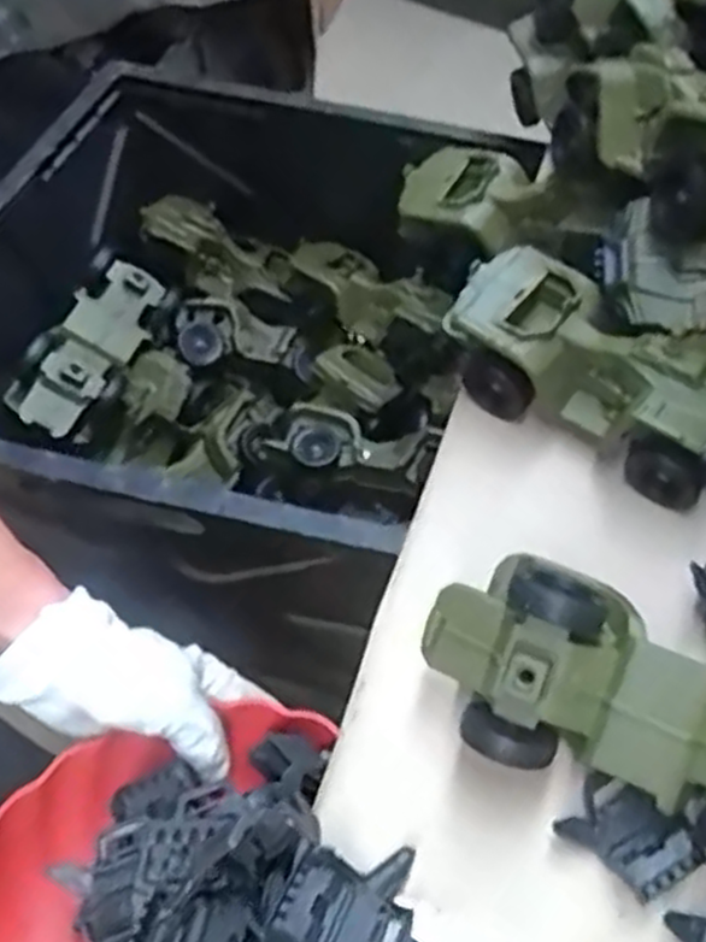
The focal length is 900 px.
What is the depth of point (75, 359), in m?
0.779
